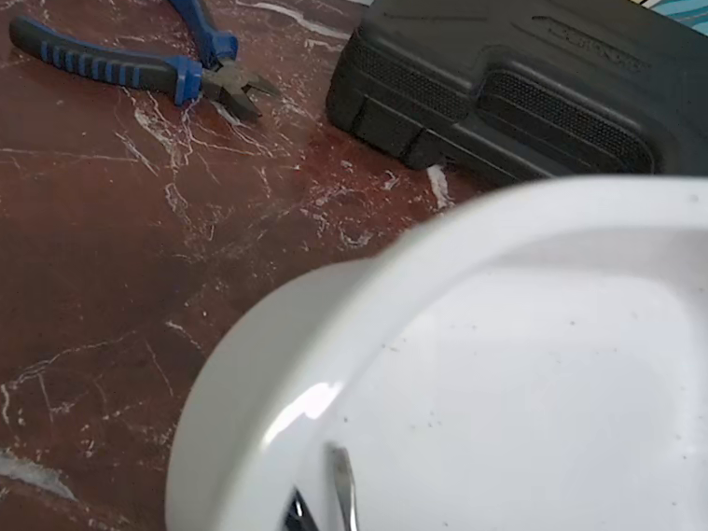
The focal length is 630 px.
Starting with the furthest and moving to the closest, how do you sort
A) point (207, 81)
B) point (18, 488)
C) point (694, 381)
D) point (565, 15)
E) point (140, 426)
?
1. point (565, 15)
2. point (207, 81)
3. point (140, 426)
4. point (18, 488)
5. point (694, 381)

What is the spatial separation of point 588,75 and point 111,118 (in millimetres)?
256

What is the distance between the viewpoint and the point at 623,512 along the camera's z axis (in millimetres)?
161

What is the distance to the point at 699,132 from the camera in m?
0.37

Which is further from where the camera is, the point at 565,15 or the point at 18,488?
the point at 565,15

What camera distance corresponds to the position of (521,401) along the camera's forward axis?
0.481 ft

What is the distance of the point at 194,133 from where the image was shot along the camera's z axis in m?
0.33

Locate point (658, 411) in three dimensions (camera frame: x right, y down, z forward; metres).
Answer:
(0.062, 0.028, 0.156)

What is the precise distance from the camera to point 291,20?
16.58 inches

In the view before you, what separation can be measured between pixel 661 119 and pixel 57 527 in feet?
1.11

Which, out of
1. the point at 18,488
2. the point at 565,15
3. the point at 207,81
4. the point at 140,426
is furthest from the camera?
the point at 565,15

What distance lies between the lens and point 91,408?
0.22m

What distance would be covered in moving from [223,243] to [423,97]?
128 mm

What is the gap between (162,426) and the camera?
0.23m

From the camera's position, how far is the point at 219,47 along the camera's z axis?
0.35 metres

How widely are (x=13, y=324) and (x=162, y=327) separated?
6.1 cm

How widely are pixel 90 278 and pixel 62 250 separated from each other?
1.8 centimetres

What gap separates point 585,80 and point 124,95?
246mm

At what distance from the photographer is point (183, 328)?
0.26 meters

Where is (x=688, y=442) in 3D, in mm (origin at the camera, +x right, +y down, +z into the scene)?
(69, 35, 161)

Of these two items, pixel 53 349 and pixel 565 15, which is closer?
pixel 53 349

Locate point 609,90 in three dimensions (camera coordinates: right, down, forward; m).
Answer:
(0.128, -0.088, 0.369)

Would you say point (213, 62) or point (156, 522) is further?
point (213, 62)
